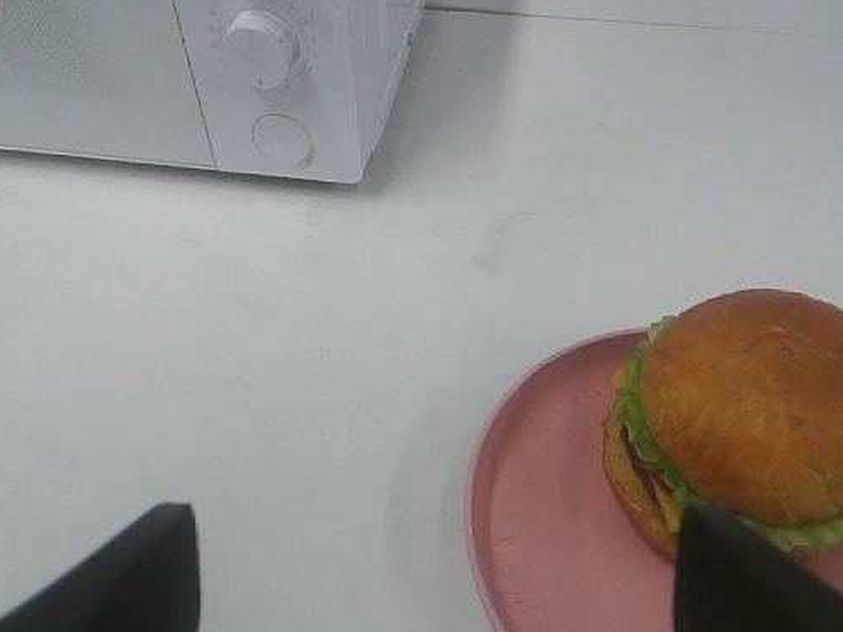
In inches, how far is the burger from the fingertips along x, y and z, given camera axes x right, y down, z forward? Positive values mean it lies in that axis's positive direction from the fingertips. (4.6, -0.3, 7.4)
